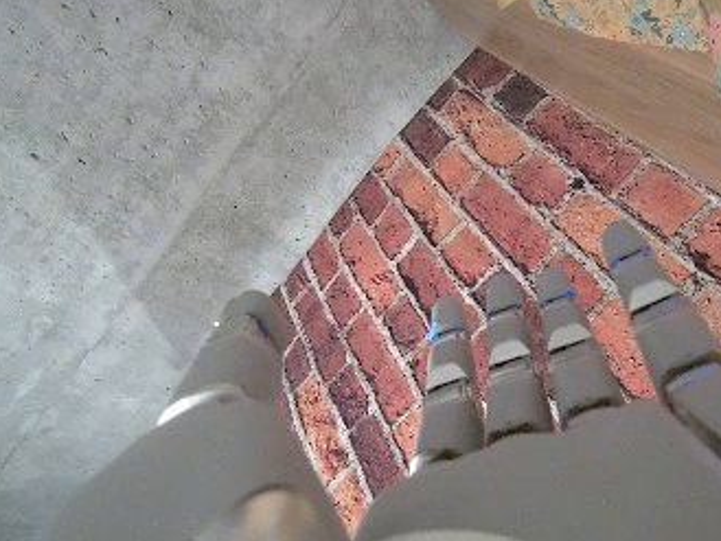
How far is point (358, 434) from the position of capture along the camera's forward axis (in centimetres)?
70.7

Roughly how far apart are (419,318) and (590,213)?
269 mm

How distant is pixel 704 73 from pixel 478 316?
35.8cm

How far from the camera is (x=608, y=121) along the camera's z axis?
23.27 inches

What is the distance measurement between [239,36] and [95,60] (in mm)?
200

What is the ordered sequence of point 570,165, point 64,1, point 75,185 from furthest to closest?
point 75,185 > point 64,1 > point 570,165

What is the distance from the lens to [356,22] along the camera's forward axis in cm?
86.7

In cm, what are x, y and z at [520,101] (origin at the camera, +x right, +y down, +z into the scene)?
(24.5, -23.3, 73.2)

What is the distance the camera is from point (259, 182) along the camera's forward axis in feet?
3.13

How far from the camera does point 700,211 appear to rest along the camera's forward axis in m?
0.48

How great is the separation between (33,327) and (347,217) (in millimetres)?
574

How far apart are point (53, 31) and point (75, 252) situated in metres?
0.32

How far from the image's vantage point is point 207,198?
3.065 feet

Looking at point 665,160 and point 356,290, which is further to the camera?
point 356,290

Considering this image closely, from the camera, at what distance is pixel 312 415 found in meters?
0.79

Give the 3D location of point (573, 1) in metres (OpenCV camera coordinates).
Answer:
(0.197, -0.226, 0.444)

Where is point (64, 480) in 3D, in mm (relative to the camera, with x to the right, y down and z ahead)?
(-639, 432, 1153)

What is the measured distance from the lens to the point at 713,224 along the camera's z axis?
1.533ft

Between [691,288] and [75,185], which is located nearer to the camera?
[691,288]

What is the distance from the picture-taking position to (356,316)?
804 mm

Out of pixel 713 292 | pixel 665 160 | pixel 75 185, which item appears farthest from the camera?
pixel 75 185

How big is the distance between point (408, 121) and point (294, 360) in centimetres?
44.5

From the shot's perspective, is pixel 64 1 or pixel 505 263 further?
pixel 64 1
